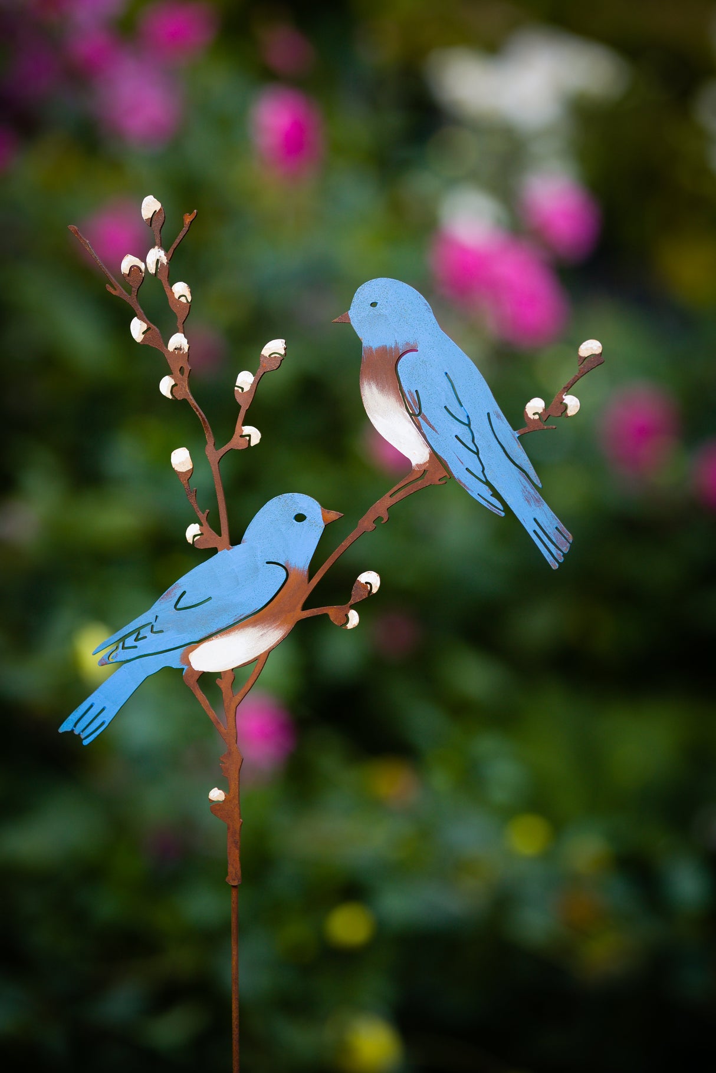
The willow branch at (172, 359) is at a depth of 61.9 cm.
The blue bird sculpture at (443, 410) is at a depth of 62.7 cm.
Point (253, 568) sits 61.6 cm from the camera.
The distance between the camera and point (430, 382) comes out to 63.1 cm.
The camera sees point (210, 618) at a depth of 61.1 cm.
